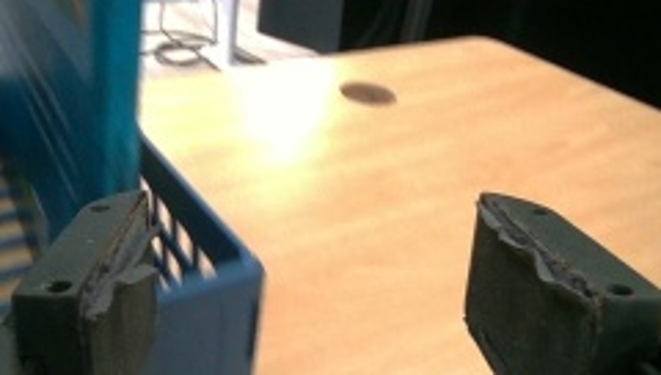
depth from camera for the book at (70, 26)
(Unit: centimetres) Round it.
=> I'd say 15cm.
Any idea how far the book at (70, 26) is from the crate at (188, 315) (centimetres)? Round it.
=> Roughly 8cm in a straight line.
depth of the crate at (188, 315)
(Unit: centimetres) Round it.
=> Depth: 16cm.
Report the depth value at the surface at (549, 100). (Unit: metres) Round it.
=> I'd estimate 0.57m.
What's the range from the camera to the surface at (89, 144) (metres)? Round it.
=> Somewhere near 0.14m.
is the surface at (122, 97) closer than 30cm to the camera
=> Yes.
